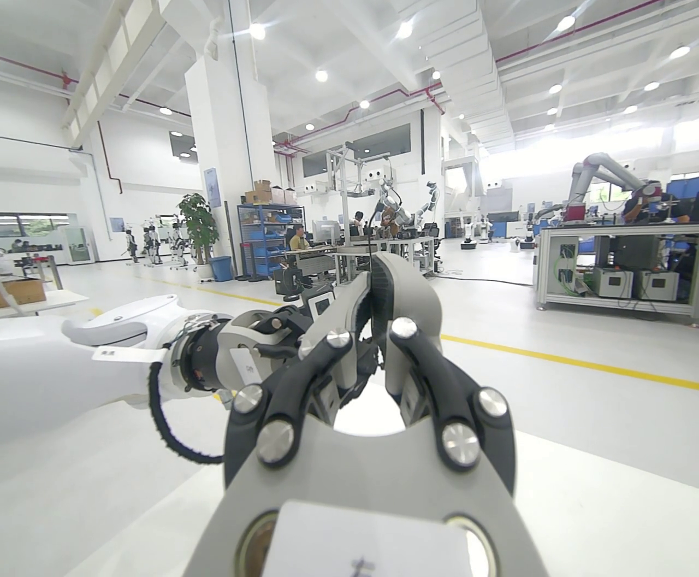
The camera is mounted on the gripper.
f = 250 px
<question>distance from camera to the surface at column 522, row 329, in feet?</question>
<answer>7</answer>
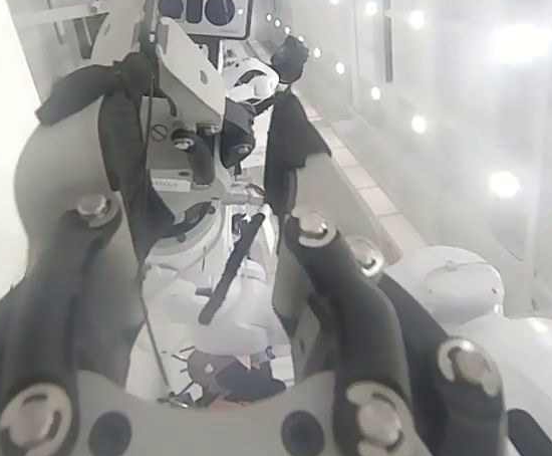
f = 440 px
<question>distance from camera to the surface at column 507, row 166, in feet?</question>
<answer>16</answer>
